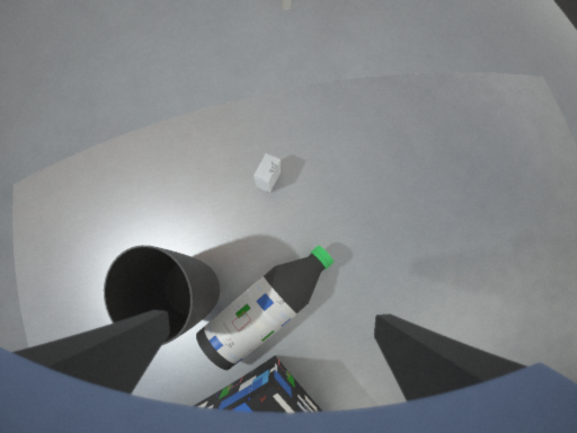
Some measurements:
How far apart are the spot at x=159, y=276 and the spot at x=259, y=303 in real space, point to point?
Approximately 14 centimeters.
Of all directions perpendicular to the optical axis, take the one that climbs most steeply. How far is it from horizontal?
Approximately 11 deg.
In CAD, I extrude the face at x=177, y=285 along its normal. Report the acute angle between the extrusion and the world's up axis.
Approximately 0 deg.
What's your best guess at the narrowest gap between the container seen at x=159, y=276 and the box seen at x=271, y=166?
Approximately 12 centimeters.
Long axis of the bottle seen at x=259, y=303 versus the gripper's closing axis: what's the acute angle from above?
Approximately 42 deg.
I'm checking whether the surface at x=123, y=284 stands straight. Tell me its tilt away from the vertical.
Approximately 1 deg.
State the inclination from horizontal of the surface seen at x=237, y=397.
Approximately 90 deg.
